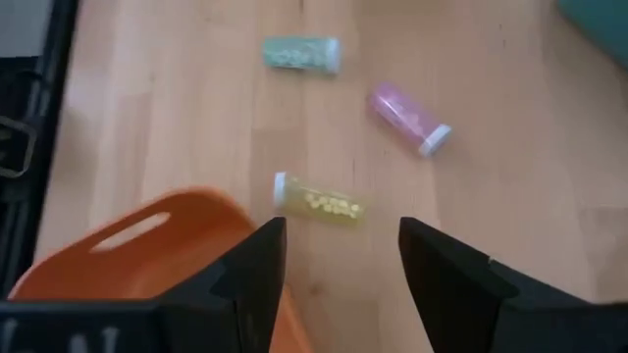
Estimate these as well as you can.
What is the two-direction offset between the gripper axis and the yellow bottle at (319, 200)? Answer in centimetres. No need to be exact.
Move 1 centimeter to the left and 4 centimeters down.

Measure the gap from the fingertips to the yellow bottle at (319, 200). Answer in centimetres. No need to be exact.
Around 13 centimeters, I'd say.

